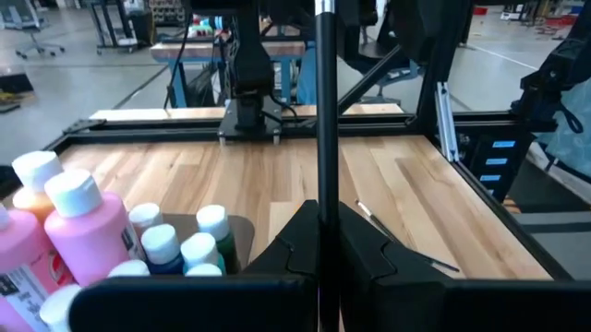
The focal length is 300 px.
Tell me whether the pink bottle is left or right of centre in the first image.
Left.

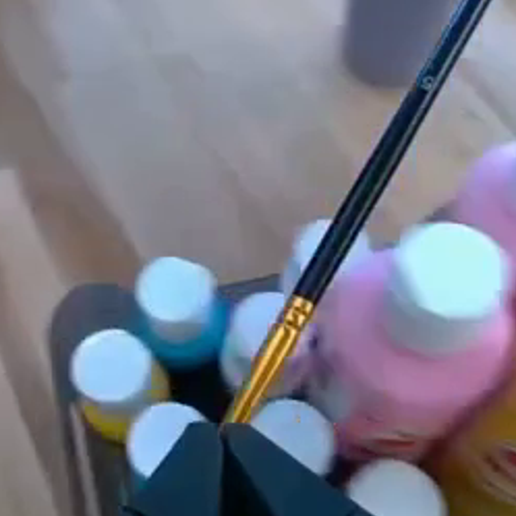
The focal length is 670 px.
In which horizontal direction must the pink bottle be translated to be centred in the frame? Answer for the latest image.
Left.

